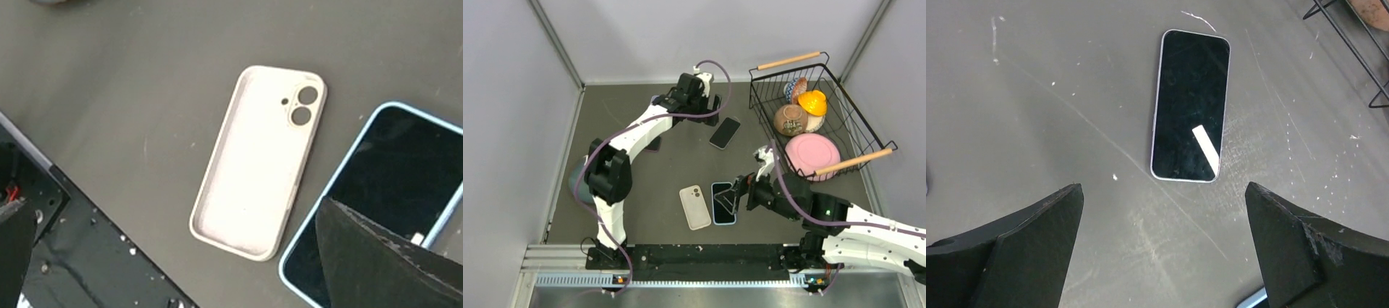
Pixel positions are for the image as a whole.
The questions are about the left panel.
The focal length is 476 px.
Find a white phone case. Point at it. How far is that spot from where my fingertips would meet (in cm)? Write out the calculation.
Where the fingertips would meet: pixel (175, 211), depth: about 14.9 cm
White phone case: pixel (260, 161), depth: about 38.1 cm
Ahead = object depth - fingertip depth = 38.1 - 14.9 = 23.2 cm
Right of the fingertips: about 6.2 cm
Down from the fingertips: about -0.8 cm
Total distance = sqrt(ahead^2 + right^2 + down^2) = sqrt(23.2^2 + 6.2^2 + (-0.8)^2) = 24.0 cm
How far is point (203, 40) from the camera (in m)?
0.445
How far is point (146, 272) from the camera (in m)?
0.405
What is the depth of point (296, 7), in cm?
40.5
